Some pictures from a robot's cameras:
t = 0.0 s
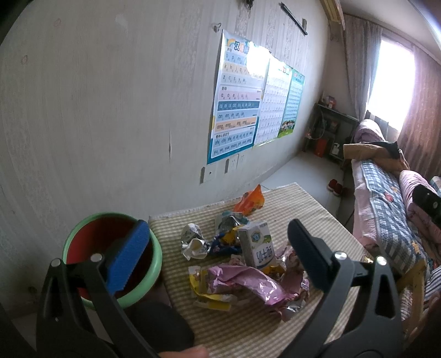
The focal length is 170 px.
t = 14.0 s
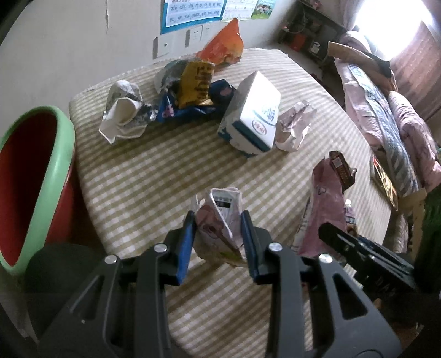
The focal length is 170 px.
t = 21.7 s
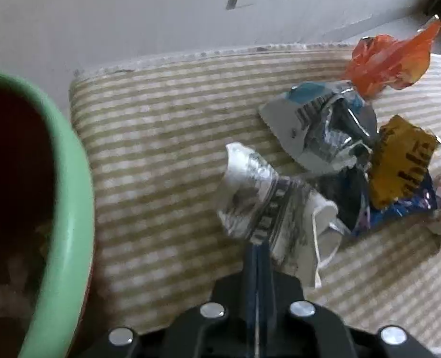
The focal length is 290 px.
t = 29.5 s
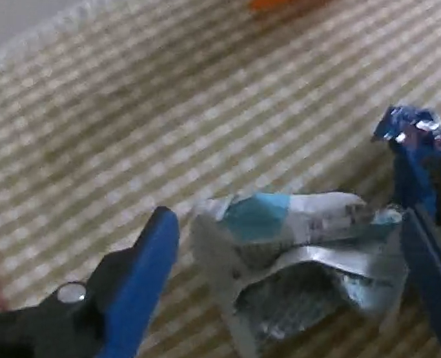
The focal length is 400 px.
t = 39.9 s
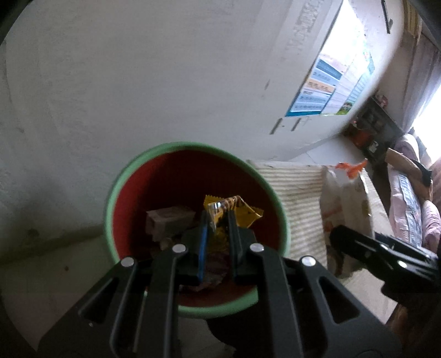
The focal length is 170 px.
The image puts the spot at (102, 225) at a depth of 50 cm.
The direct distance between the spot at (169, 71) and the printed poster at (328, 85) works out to 74 cm.
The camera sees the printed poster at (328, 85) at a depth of 61 cm.
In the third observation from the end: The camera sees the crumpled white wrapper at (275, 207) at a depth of 15 cm.
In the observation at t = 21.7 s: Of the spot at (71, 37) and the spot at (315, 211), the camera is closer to the spot at (315, 211).
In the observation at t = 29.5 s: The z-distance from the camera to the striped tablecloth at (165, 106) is 19 cm.
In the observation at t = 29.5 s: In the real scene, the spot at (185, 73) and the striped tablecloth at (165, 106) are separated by 2 cm, point to point.
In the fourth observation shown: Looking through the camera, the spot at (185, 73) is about 19 cm away.
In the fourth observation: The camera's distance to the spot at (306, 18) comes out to 20 cm.
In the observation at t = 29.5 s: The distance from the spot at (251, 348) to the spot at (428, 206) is 9 cm.
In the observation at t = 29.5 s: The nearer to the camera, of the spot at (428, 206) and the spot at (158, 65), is the spot at (428, 206).
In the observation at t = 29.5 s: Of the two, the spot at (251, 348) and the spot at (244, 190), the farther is the spot at (244, 190).
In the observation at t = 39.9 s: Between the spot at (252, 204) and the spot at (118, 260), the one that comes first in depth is the spot at (118, 260).
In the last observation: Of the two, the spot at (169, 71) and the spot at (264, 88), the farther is the spot at (264, 88).
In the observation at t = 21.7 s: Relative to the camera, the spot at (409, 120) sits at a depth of 25 cm.
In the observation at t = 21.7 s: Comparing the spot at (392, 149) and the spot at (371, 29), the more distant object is the spot at (371, 29).
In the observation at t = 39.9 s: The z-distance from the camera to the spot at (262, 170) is 31 cm.
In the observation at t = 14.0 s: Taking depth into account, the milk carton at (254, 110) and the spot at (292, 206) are 12 cm apart.
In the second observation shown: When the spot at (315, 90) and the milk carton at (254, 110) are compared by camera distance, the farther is the spot at (315, 90).
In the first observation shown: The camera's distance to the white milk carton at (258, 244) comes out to 29 cm.
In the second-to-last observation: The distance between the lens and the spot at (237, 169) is 18 cm.
